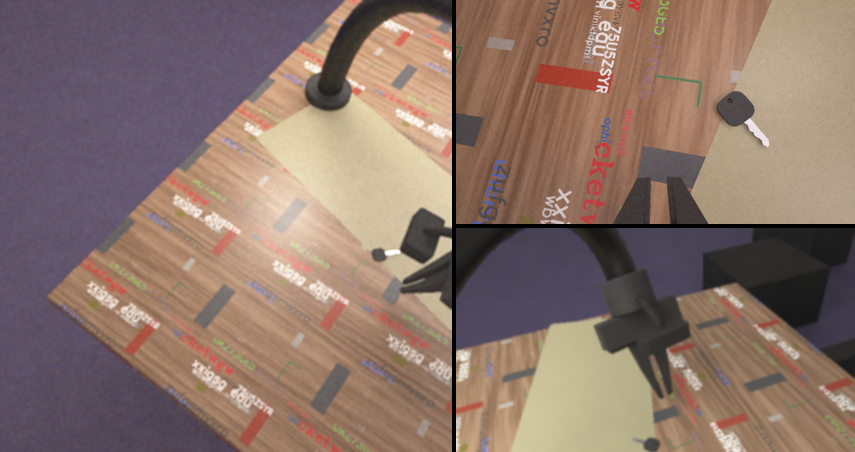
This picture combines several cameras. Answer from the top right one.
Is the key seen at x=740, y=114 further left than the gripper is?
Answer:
no
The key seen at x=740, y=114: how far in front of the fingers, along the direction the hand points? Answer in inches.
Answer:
1.7 in
